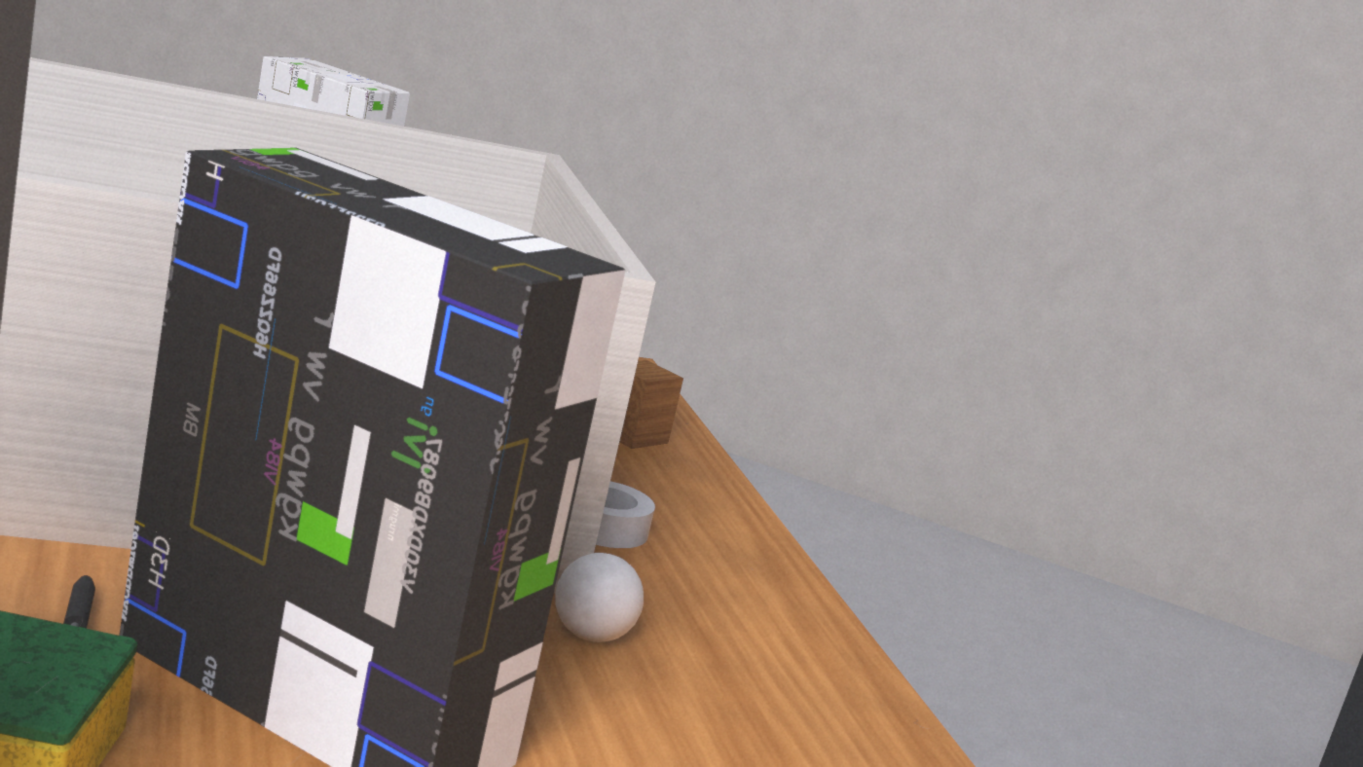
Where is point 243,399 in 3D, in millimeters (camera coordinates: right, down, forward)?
(-169, 6, 626)

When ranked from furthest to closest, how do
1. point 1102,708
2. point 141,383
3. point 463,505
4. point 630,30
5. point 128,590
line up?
point 630,30, point 1102,708, point 141,383, point 128,590, point 463,505

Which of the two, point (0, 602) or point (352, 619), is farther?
point (0, 602)

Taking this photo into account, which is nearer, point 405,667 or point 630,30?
point 405,667

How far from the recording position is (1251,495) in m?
3.435

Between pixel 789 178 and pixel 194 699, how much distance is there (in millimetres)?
3080

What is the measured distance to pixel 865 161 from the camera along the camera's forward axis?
3.578m

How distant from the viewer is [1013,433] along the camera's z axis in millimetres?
3585

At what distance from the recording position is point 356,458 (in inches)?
23.67

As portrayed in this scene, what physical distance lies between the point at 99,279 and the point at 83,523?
11.9 cm

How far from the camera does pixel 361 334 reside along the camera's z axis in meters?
0.591

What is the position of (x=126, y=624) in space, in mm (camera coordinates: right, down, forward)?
(-233, 101, 680)

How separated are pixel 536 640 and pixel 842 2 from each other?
305.8 centimetres

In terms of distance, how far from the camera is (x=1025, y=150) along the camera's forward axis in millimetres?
3454

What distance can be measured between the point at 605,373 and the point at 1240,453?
114.44 inches

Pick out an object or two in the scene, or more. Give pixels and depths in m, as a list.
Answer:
- plug [80, 602]: 0.689 m
- block [650, 406]: 1.059 m

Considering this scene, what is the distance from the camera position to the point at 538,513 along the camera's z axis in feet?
1.995

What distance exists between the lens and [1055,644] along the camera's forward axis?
3175 millimetres
